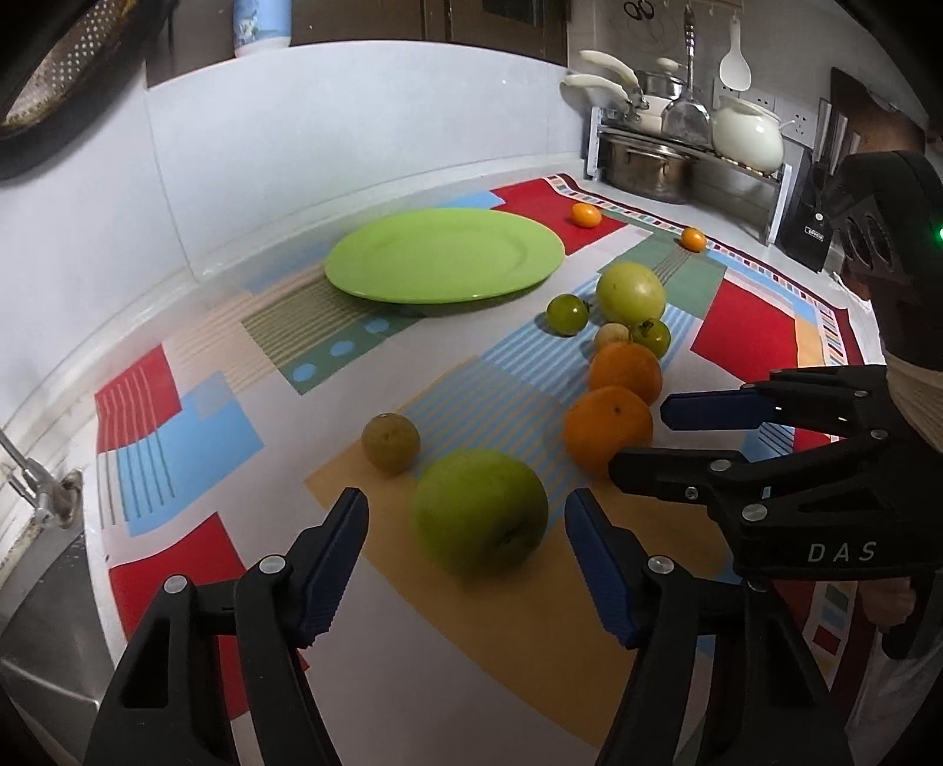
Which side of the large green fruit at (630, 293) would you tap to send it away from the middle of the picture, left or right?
Left.
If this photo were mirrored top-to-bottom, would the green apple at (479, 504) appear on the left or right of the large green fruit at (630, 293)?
Left.
